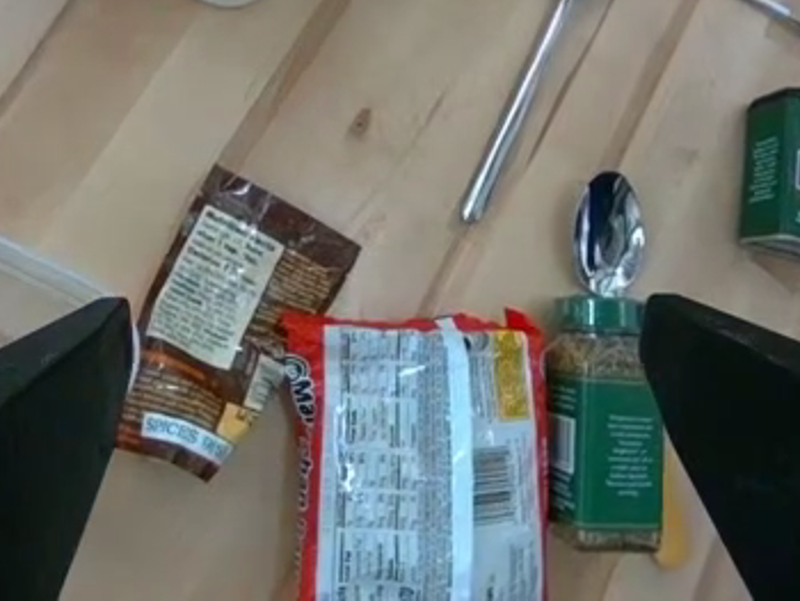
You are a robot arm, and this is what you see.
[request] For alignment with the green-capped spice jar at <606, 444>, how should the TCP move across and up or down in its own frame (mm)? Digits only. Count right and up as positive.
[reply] [111, -151]
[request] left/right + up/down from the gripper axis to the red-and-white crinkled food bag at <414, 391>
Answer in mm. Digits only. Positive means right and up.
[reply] [28, -127]
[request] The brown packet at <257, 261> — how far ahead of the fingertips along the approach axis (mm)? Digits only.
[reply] 199
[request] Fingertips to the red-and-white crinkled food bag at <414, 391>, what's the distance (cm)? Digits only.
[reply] 21.2
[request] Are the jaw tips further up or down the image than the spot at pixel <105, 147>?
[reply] down
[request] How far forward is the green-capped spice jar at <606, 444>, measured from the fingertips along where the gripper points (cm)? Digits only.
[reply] 16.3
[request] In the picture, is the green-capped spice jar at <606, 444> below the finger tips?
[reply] yes
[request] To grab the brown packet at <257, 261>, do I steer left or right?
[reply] left
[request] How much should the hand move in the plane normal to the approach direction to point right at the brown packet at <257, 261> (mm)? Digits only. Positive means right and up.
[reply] [-39, -82]
